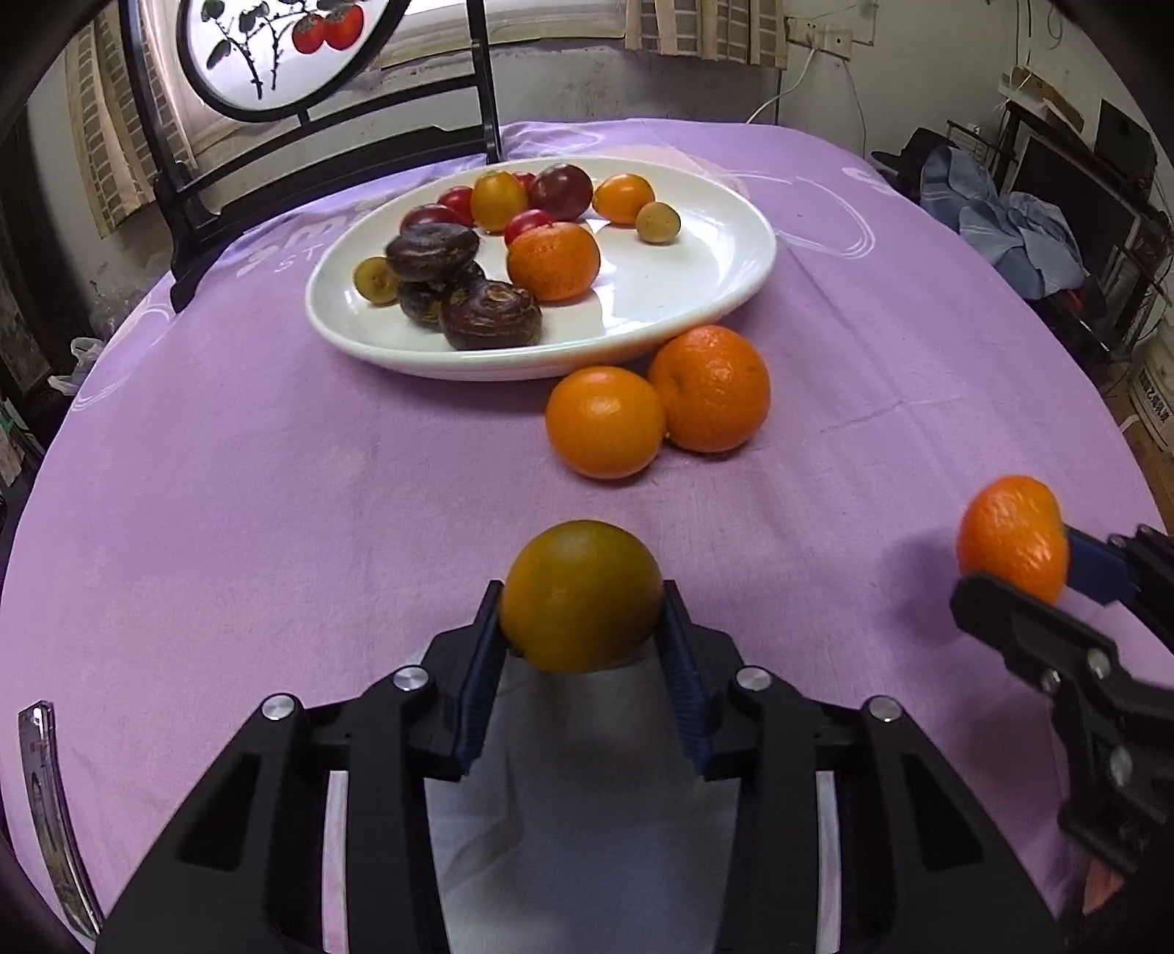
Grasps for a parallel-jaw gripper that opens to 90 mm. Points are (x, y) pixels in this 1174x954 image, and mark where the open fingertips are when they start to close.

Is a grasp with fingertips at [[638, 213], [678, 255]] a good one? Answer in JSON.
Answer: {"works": false, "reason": "blocked"}

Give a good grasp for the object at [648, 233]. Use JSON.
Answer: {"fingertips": [[610, 233], [702, 230]]}

